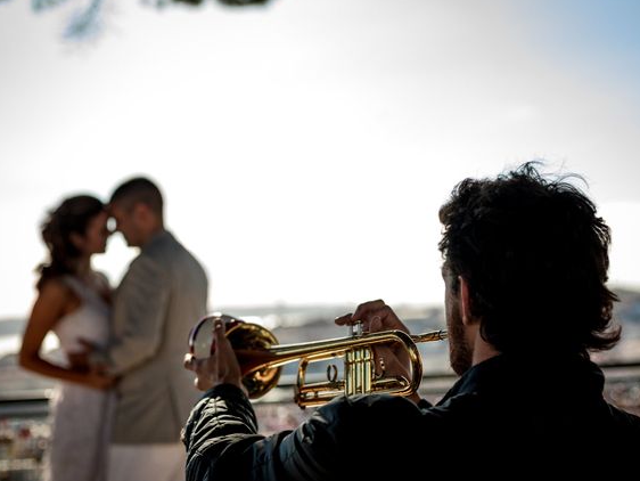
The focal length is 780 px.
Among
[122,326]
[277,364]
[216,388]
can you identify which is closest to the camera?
[216,388]

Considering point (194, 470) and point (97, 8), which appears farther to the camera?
point (97, 8)

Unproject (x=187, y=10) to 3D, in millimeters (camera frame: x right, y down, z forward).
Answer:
(-887, -1534, 5200)

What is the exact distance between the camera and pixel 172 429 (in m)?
3.28

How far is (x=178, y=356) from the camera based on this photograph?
11.0 ft

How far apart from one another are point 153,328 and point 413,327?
135 cm

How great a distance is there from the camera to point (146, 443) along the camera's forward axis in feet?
10.7

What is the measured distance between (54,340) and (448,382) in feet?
6.91

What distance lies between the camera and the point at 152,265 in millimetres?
3303

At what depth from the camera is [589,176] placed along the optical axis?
1474 mm

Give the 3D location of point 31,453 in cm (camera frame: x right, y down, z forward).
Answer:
(-158, 116, 425)

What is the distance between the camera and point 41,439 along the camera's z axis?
4.25 metres

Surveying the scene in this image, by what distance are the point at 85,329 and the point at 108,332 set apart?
10 cm

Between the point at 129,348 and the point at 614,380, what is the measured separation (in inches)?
116

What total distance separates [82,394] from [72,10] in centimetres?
252

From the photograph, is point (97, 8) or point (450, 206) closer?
point (450, 206)

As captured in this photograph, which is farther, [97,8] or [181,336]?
[97,8]

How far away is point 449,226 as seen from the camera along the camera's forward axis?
1.33 meters

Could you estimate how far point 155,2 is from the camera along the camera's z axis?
16.5 ft

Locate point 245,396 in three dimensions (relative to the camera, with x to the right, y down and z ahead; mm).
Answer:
(-152, 317, 1583)

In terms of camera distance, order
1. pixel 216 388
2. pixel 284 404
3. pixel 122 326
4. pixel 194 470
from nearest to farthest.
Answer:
pixel 194 470 < pixel 216 388 < pixel 122 326 < pixel 284 404

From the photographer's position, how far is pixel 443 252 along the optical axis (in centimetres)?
136

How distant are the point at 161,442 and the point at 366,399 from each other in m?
2.33
